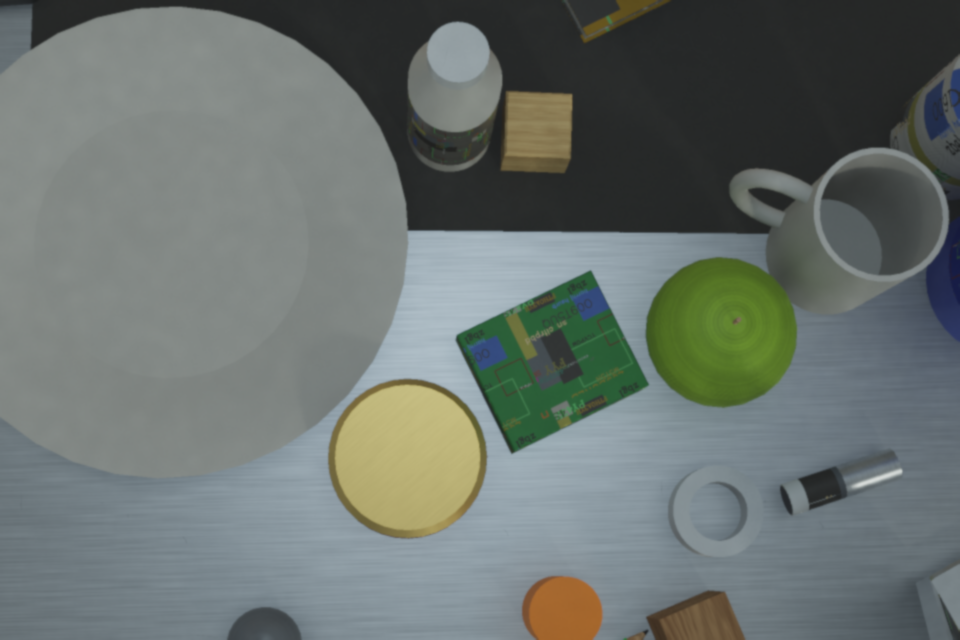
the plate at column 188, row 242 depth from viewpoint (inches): 36.3
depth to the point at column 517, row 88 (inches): 37.3
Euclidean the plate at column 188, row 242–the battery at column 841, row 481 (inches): 15.1
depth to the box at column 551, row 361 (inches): 35.5
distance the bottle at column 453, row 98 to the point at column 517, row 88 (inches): 5.3
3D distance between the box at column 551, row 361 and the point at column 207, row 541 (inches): 8.3
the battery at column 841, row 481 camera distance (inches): 35.7
